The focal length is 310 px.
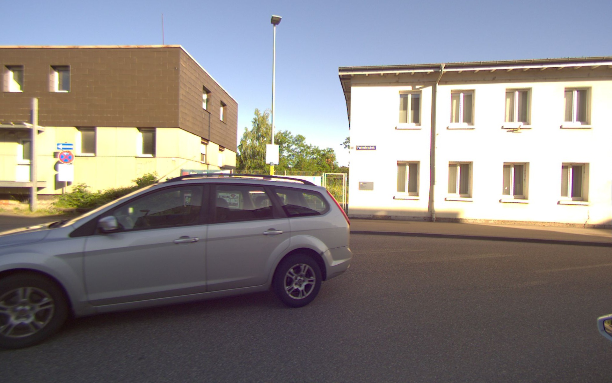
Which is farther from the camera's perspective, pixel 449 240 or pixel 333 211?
pixel 449 240

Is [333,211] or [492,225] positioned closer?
[333,211]

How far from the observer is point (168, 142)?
1475 cm

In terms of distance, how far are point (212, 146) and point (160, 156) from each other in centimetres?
508

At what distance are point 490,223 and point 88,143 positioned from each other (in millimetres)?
20868

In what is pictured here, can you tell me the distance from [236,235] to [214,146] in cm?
1769

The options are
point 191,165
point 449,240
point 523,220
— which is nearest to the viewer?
point 449,240

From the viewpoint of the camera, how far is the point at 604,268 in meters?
6.29

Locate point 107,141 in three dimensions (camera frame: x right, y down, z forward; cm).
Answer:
(-956, -237, 1491)

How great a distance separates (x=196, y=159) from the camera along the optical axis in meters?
17.2

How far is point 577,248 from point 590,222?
6283 millimetres

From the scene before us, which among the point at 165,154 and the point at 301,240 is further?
the point at 165,154

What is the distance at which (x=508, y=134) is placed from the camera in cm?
1340

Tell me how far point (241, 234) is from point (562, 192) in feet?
50.5

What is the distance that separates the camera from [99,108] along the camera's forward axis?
14819mm

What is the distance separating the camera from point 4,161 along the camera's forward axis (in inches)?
597

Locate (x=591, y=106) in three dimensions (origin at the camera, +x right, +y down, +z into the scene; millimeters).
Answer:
(11629, -3427, 12871)

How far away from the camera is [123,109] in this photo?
14729 mm

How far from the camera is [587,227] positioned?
478 inches

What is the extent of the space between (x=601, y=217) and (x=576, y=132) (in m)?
3.49

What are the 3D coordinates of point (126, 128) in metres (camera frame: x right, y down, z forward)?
(-8.62, -2.98, 14.85)

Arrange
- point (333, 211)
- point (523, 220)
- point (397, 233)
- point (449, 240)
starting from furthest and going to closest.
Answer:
point (523, 220)
point (397, 233)
point (449, 240)
point (333, 211)

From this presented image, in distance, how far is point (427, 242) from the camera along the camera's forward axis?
28.4 feet
